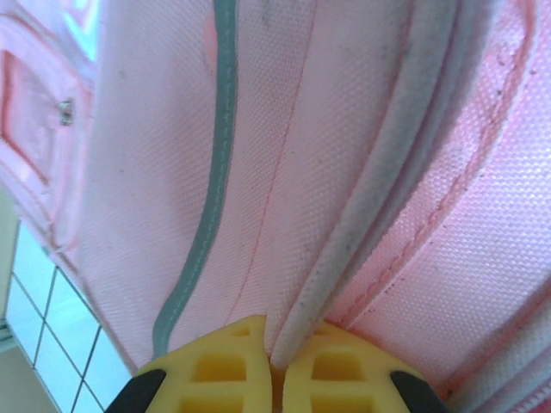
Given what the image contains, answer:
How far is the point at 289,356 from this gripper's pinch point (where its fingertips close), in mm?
25

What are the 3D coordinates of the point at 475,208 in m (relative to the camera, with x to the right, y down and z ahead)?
(0.038, 0.000, 0.063)

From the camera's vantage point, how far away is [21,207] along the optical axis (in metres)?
0.250

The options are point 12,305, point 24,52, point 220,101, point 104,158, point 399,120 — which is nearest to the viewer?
point 399,120

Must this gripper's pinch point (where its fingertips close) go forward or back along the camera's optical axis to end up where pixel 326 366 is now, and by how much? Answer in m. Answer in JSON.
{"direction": "back", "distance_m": 0.021}

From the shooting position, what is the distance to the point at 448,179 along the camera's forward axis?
0.210 feet

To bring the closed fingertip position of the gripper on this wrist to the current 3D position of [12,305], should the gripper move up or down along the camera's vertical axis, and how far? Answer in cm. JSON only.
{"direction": "down", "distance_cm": 11.0}

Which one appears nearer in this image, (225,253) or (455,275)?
(455,275)

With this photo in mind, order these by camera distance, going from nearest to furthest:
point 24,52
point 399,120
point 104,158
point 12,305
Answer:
1. point 399,120
2. point 104,158
3. point 24,52
4. point 12,305

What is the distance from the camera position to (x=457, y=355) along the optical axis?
0.226ft

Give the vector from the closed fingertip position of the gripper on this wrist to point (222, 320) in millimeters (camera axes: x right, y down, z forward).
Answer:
(-18, 3, 19)

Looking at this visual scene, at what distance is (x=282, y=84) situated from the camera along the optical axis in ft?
0.283

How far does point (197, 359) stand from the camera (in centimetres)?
7.0

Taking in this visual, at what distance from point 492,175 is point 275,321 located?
56 mm

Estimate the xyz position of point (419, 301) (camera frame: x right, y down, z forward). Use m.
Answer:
(0.030, 0.019, 0.070)

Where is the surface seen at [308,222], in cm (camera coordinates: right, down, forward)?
(0.8, 0.3, 7.5)

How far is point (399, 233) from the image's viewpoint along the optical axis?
0.232 ft

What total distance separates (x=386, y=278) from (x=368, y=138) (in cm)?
3.0

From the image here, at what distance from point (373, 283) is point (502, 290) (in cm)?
2.4

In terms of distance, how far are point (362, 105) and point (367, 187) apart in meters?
0.016

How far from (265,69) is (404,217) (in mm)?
52

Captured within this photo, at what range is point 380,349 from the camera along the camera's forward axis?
2.84 inches

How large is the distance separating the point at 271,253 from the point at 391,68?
5.2cm

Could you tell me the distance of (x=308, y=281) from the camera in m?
0.073

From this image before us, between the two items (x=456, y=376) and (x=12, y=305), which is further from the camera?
(x=12, y=305)

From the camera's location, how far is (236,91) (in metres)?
0.098
